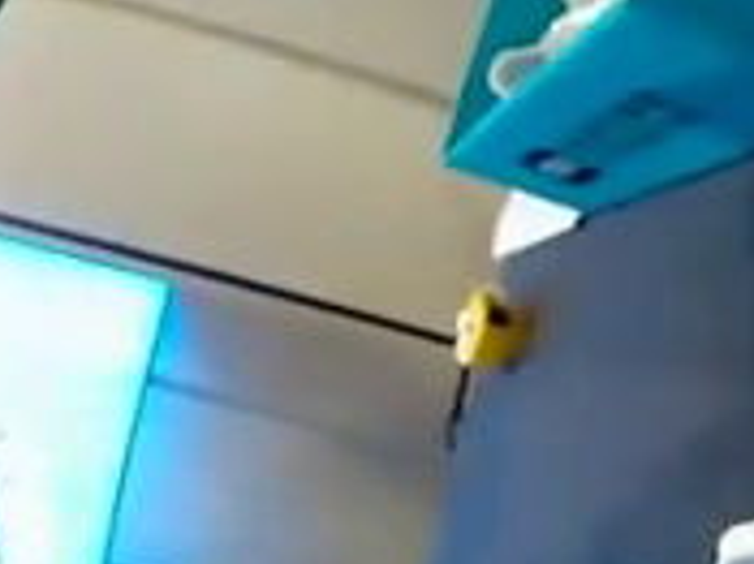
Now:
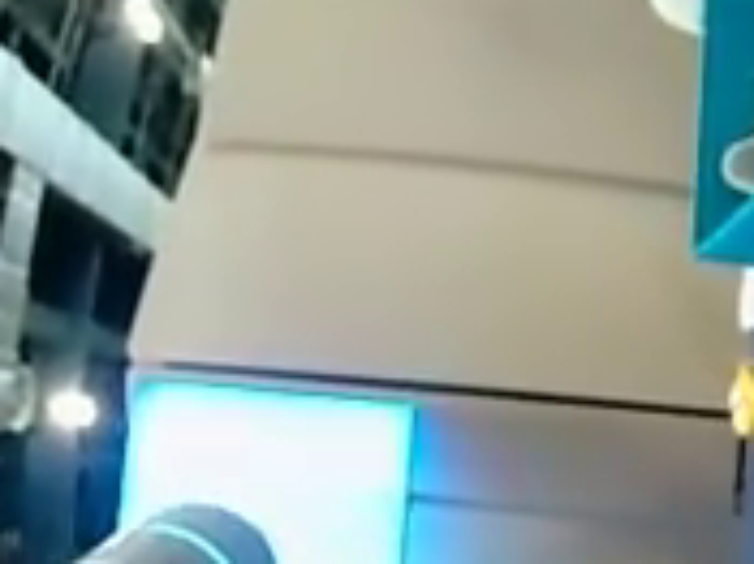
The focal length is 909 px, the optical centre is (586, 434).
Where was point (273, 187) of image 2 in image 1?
[83, 38]
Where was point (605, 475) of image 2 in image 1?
[353, 391]
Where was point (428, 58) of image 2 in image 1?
out of view
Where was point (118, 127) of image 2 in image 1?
out of view
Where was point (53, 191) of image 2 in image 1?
out of view
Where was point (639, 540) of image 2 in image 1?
[377, 464]
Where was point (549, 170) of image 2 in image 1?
[363, 71]
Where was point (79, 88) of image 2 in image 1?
out of view
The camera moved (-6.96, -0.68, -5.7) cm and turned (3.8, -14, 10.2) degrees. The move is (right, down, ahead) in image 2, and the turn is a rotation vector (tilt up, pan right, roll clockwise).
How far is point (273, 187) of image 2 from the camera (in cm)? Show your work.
In image 1: (83, 38)
Lens distortion: too large to triangulate
Depth ~ 215.4 cm
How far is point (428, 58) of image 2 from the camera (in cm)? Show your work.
In image 1: out of view, so can't triangulate
Depth ~ 226.3 cm
